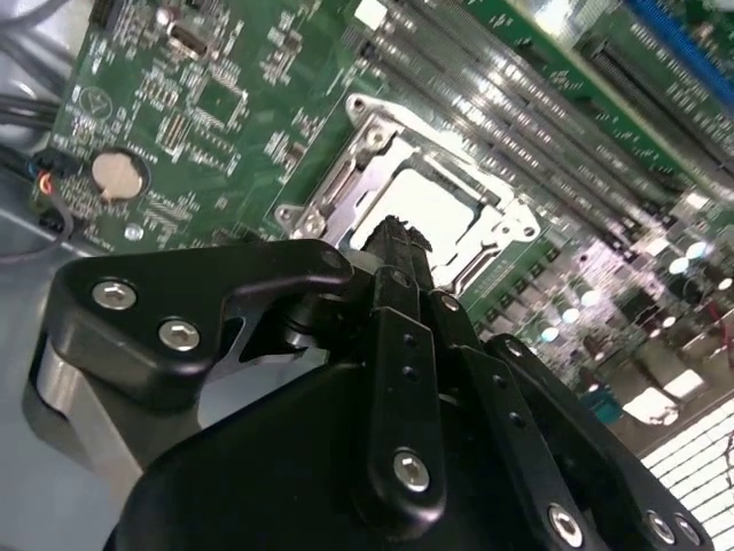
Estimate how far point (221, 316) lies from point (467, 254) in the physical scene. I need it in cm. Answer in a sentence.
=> As the crow flies, point (467, 254) to point (221, 316) is 14 centimetres.
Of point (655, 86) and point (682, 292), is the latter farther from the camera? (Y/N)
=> Y
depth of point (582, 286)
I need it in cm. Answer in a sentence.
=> The depth of point (582, 286) is 22 centimetres.
